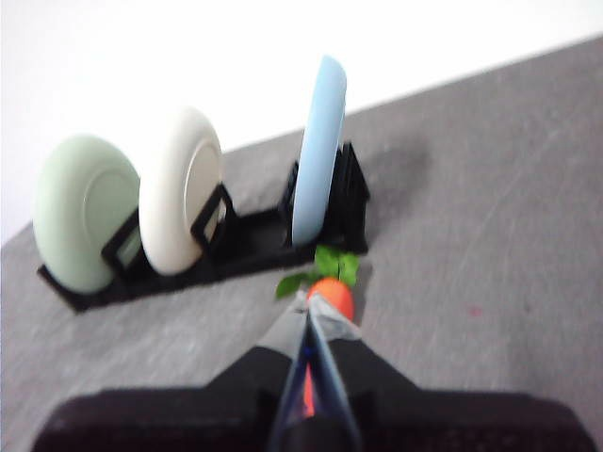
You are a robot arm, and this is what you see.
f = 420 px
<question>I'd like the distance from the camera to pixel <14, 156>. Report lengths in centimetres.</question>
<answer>94.1</answer>
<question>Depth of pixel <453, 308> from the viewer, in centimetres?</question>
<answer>34.0</answer>
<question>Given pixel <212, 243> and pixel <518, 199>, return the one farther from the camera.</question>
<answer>pixel <212, 243></answer>
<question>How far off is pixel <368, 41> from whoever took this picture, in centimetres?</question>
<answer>70.9</answer>
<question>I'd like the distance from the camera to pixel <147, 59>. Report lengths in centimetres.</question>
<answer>78.0</answer>
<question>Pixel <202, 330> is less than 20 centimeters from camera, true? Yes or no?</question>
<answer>No</answer>
